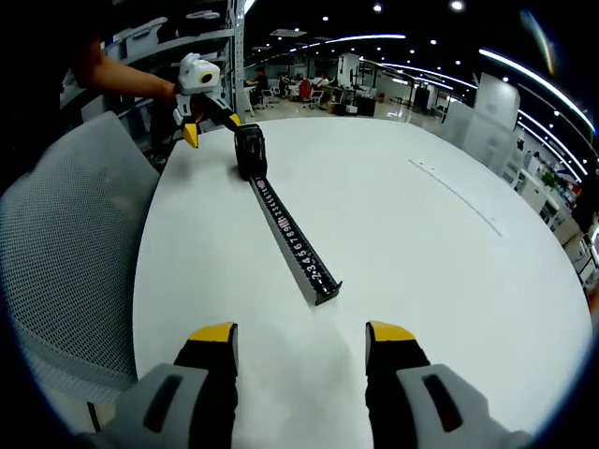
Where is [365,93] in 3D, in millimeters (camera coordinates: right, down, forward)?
(1541, -3438, 3879)

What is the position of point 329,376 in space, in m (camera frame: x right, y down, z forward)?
(0.021, 0.116, 0.126)

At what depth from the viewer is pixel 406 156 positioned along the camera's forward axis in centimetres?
45.7

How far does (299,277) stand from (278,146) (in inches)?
13.83

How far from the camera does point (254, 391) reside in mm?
113

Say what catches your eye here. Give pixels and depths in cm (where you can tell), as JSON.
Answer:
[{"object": "blade", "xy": [290, 238], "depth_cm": 21.5}, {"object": "grey mesh chair", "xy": [65, 253]}, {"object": "case", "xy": [250, 151], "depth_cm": 28.9}]

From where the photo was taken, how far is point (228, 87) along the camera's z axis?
1.19 m

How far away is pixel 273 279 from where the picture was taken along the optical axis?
190mm

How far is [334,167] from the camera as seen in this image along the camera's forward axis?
0.36 m

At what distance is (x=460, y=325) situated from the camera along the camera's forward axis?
0.15m

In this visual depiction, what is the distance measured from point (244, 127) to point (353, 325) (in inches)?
12.48

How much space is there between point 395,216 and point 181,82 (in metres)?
0.44

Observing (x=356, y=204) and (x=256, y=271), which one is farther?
(x=356, y=204)

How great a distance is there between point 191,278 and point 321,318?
139 mm

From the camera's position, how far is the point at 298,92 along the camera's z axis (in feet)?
14.54

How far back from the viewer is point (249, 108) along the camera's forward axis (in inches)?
130.59

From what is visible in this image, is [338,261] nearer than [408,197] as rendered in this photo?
Yes

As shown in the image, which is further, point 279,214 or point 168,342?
point 279,214
